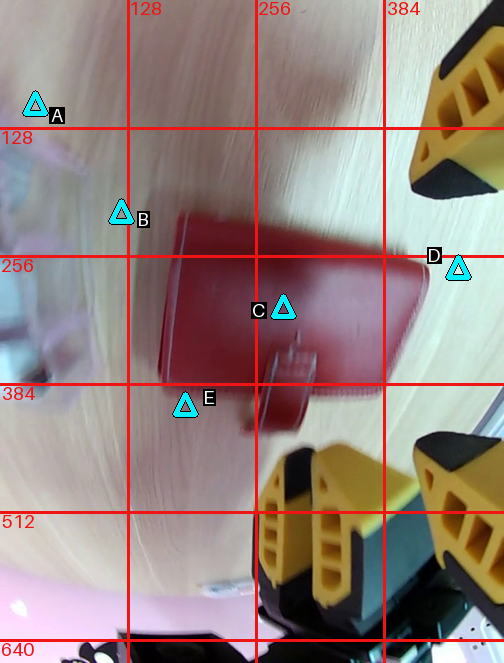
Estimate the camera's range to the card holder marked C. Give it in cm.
around 13.1 centimeters
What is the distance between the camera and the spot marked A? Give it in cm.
around 8.7 centimeters
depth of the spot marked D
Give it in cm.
around 15.7 centimeters
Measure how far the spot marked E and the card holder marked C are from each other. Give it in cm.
around 8.0 centimeters
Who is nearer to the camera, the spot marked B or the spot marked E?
the spot marked B
